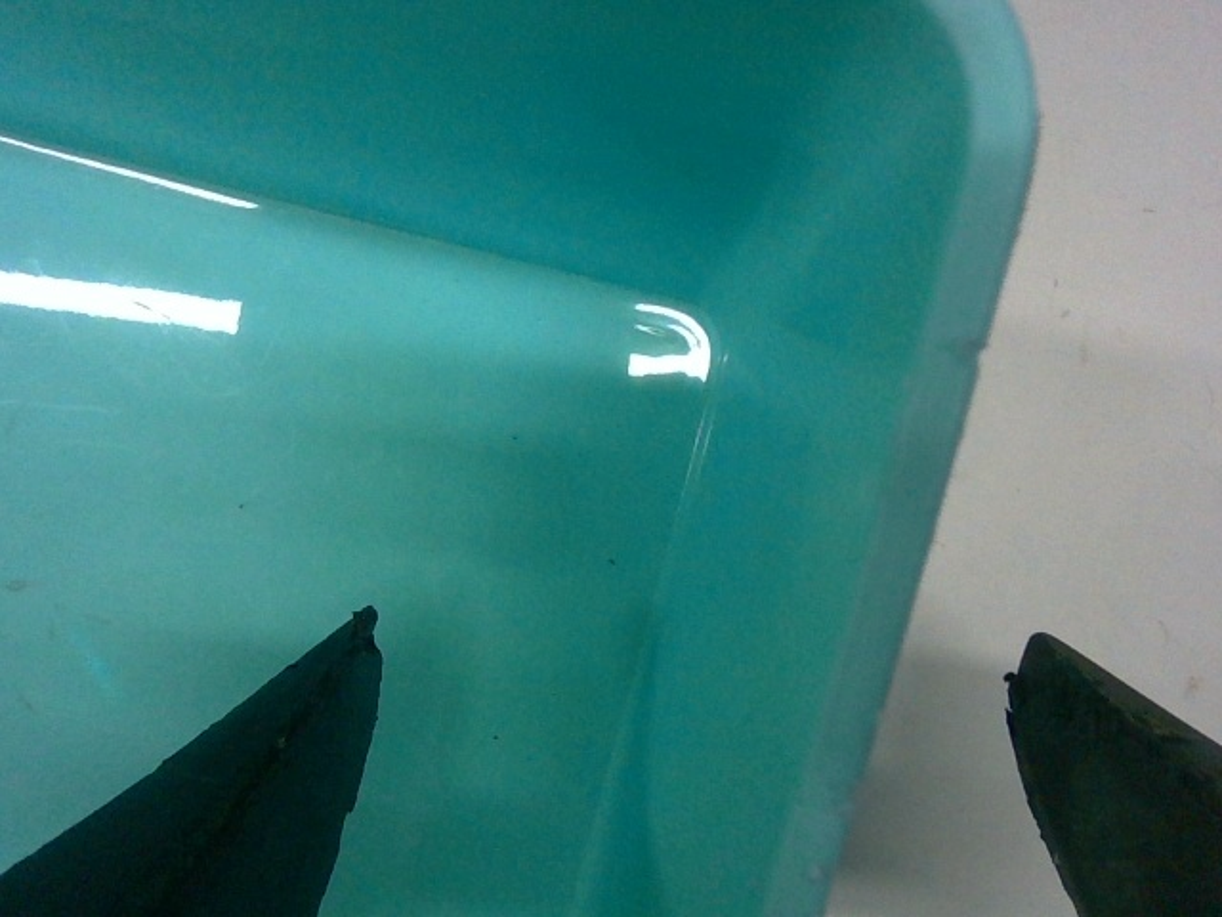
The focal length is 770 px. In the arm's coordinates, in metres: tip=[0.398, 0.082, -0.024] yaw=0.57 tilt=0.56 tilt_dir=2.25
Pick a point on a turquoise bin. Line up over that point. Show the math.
Turquoise bin: at (548, 333)
Spot straight below the gripper: (690, 602)
Error right in the image: about -0.026 m
Error up in the image: about 0.050 m
Image right, in the arm's axes = (cos(yaw), sin(yaw)) = (cos(0.57), sin(0.57)) = (0.842, 0.540)
Image up, in the arm's axes = (-sin(yaw), cos(yaw)) = (-0.540, 0.842)
Move = error right * image right + error up * image up = -0.026 * (0.842, 0.540) + 0.050 * (-0.540, 0.842) = (-0.049, 0.028) m
New position = tip + move = (0.398, 0.082) + (-0.049, 0.028) = (0.349, 0.110) m
Distance to move = sqrt((-0.049)^2 + 0.028^2) = 0.056 m
Lined up already (within 0.02 m)? 0.056 >= 0.02, so no
